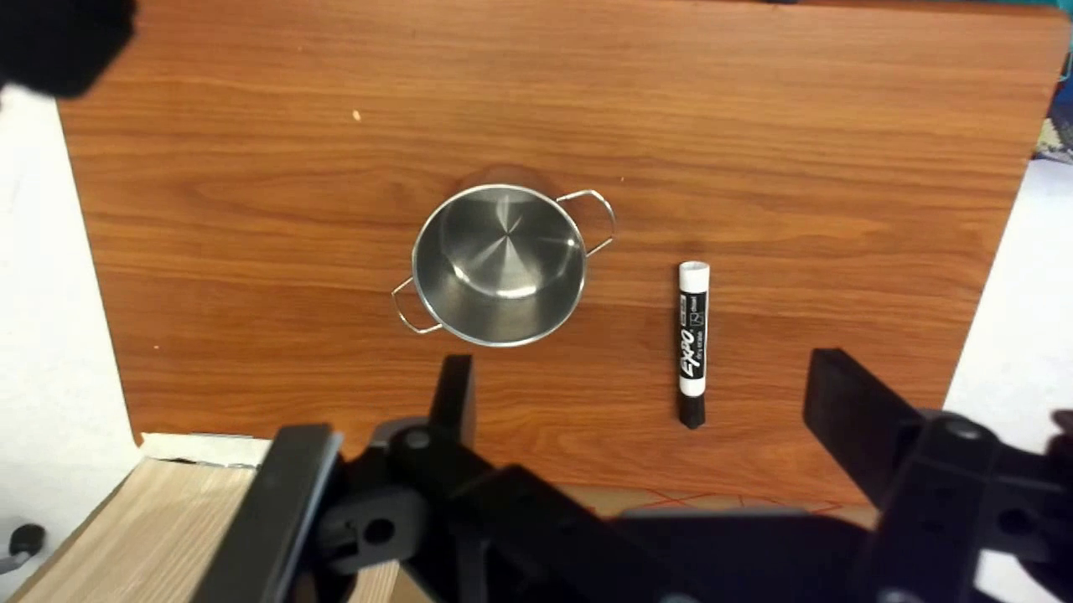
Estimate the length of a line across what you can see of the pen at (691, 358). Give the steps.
Real span: about 12.1 cm
Opposite edges: (689, 428), (694, 260)
Span in the image = sqrt((694 - 689)^2 + (428 - 260)^2) = 168 px
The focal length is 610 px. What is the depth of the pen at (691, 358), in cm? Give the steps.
Depth = focal length * real span / span in the image = 610 * 12.1 / 168 = 43.9 cm
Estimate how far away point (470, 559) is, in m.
0.10
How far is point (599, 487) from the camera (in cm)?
47.8
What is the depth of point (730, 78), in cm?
36.6
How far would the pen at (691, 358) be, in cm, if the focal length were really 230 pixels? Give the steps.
Depth = focal length * real span / span in the image = 230 * 12.1 / 168 = 16.6 cm
